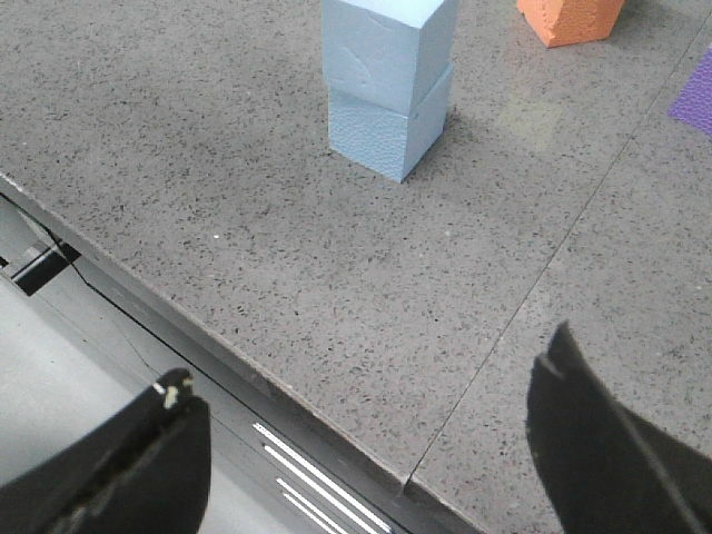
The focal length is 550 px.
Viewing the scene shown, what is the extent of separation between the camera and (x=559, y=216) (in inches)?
14.39

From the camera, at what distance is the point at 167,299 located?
1.060ft

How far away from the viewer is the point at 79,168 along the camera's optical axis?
376 mm

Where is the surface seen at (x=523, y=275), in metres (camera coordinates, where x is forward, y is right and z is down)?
(0.339, 0.106, 0.013)

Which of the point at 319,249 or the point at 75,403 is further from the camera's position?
the point at 75,403

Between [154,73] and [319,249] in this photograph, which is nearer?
[319,249]

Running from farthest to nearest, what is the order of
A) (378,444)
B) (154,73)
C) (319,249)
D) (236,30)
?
1. (236,30)
2. (154,73)
3. (319,249)
4. (378,444)

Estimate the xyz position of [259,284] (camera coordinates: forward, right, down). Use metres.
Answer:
(0.330, -0.056, 0.018)

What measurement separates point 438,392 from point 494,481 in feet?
0.165

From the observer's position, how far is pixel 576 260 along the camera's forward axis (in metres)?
0.346

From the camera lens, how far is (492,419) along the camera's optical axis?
28.9 cm

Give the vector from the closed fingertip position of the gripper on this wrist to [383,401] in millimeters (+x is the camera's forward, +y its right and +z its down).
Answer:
(176, 13, 46)

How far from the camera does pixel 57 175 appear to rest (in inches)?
14.66

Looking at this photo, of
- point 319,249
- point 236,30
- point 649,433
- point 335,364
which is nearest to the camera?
point 649,433

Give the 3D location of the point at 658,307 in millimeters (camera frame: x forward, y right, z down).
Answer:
(329, 182, 32)

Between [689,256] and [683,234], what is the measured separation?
0.017m

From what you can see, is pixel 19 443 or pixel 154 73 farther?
pixel 19 443

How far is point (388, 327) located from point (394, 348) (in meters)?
0.013

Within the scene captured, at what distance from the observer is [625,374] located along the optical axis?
1.001 ft

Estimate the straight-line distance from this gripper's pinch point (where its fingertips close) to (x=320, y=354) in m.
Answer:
0.192

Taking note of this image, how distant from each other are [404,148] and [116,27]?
286 mm

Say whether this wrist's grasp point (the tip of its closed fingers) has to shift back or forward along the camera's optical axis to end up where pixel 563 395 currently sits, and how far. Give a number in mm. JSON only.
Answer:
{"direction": "back", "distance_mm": 20}

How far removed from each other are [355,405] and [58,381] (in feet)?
3.474

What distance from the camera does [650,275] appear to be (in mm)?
342

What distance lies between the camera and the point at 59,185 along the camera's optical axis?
0.368 meters

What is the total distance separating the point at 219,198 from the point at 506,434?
0.228 meters

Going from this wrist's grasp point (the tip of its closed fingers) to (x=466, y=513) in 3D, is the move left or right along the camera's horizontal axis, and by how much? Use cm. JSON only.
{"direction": "right", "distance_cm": 5.1}
